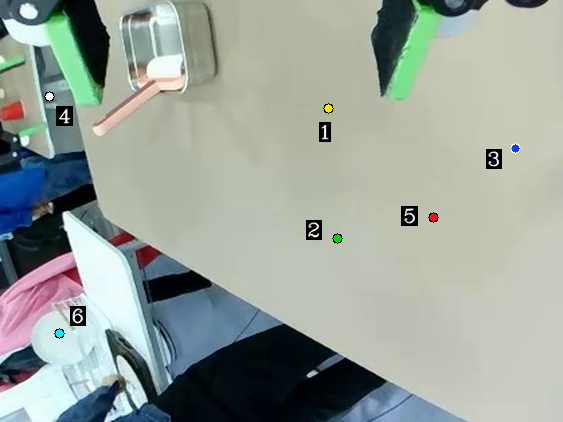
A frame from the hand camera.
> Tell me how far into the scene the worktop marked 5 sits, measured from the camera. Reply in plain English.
In this image, the depth of the worktop marked 5 is roughly 18 inches.
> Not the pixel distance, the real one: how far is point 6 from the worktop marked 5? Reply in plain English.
The direct distance between point 6 and the worktop marked 5 works out to 64 inches.
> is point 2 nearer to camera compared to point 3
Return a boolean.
False
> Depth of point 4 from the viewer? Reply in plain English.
The camera is separated from point 4 by 75 inches.
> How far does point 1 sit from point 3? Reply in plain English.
The Euclidean distance from point 3 to point 1 measures 8 inches.
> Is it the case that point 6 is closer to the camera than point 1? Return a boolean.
False
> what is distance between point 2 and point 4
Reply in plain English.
The distance of point 2 from point 4 is about 70 inches.
